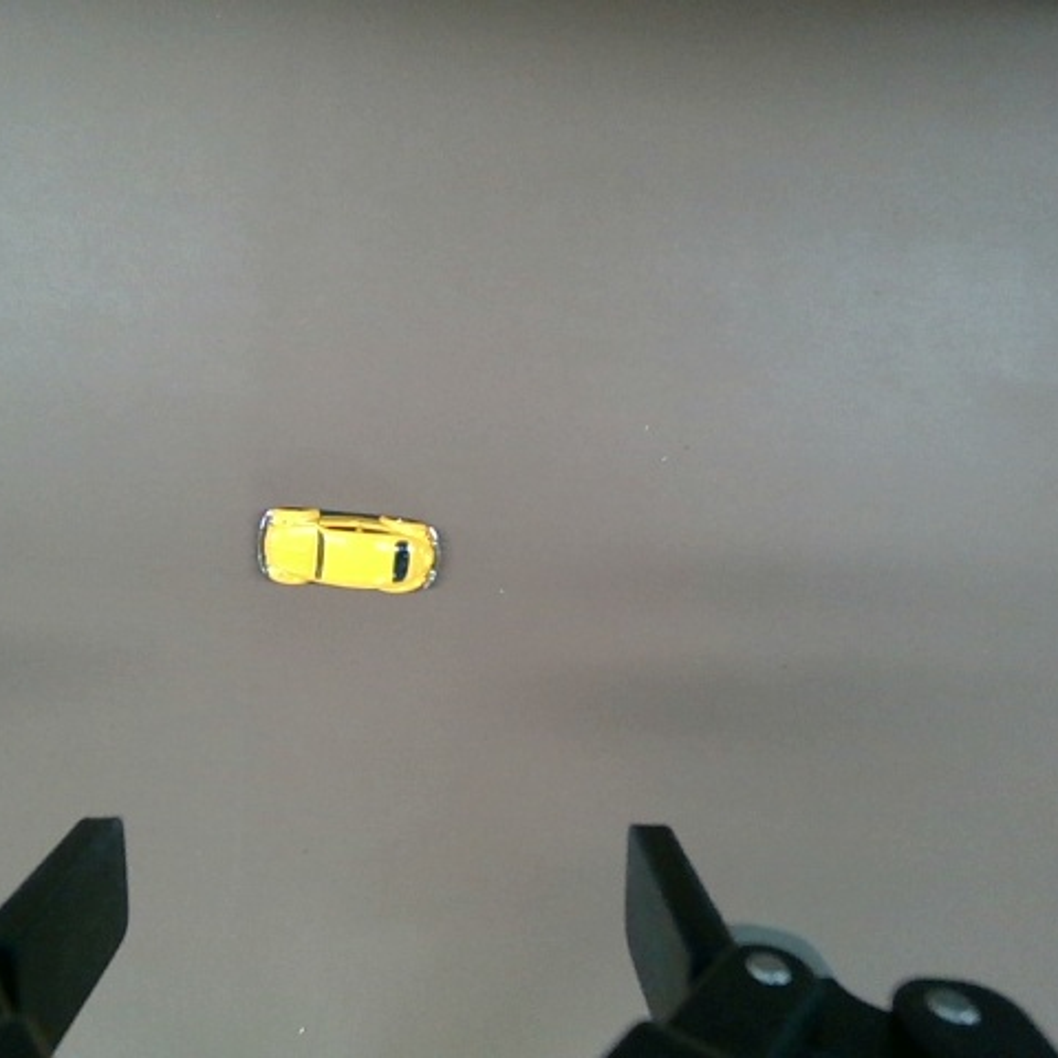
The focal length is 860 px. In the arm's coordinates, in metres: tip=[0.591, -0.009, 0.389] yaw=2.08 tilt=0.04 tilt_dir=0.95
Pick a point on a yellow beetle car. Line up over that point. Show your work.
Yellow beetle car: pixel (309, 545)
Going straight down, the gripper lands at: (405, 541)
Error right in the image ~ -0.058 m
Error up in the image ~ -0.002 m
Image right, in the arm's axes = (cos(yaw), sin(yaw)) = (cos(2.08), sin(2.08)) = (-0.487, 0.873)
Image up, in the arm's axes = (-sin(yaw), cos(yaw)) = (-0.873, -0.487)
Move = error right * image right + error up * image up = -0.058 * (-0.487, 0.873) + (-0.002) * (-0.873, -0.487) = (0.030, -0.050) m
New position = tip + move = (0.591, -0.009) + (0.030, -0.050) = (0.621, -0.059) m
Length of the move = sqrt(0.030**2 + (-0.050)**2) = 0.058 m
Already lined up (within 0.02 m)? 0.058 >= 0.02, so no
